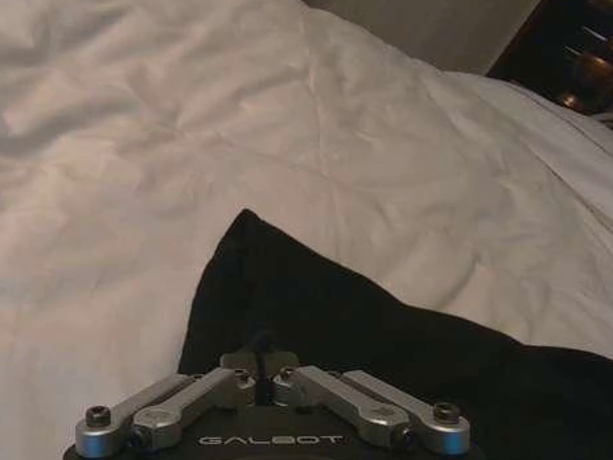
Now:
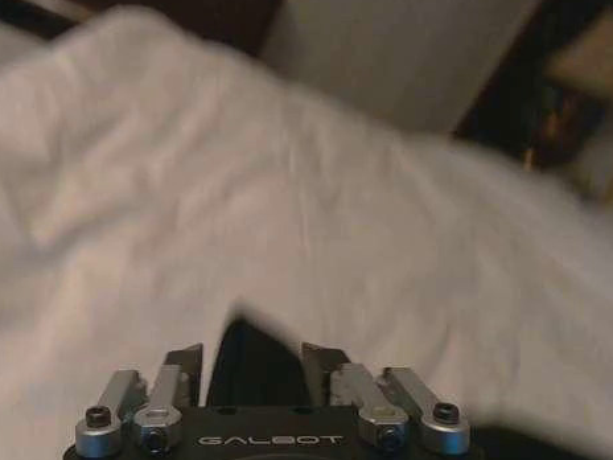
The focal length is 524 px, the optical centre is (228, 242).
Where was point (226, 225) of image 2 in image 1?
[233, 132]
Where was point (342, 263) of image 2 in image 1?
[361, 181]
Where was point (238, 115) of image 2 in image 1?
[255, 26]
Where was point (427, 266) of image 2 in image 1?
[454, 192]
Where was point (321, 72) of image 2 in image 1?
[350, 2]
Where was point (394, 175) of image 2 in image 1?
[423, 101]
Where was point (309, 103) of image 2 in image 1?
[335, 25]
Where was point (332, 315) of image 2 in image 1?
[346, 231]
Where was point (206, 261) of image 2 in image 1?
[207, 165]
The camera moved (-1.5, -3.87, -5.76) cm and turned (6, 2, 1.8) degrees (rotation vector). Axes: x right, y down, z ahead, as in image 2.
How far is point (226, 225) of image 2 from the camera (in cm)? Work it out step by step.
In image 1: (233, 132)
Lens distortion: small
With the camera's turn undone = (233, 132) rotated by (-6, -2, -1.8) degrees = (212, 188)
Shift in y = 188 - 225 = -37 px
Pixels from centre = 188 - 242 = -54 px
Depth = (focal length * move down - pixels from centre * move ahead) / shift = (524 * (-3.87) - (-54) * (-5.76)) / (-37) = (-2027.88 - 311.04) / (-37) = -2338.92 / (-37) = 63.2 cm
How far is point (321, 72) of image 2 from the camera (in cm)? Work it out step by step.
In image 1: (350, 2)
Lens distortion: small
With the camera's turn undone = (350, 2) rotated by (-6, -2, -1.8) degrees = (320, 64)
Shift in y = 64 - 72 = -8 px, too small to triangulate
Depth: about 356.6 cm
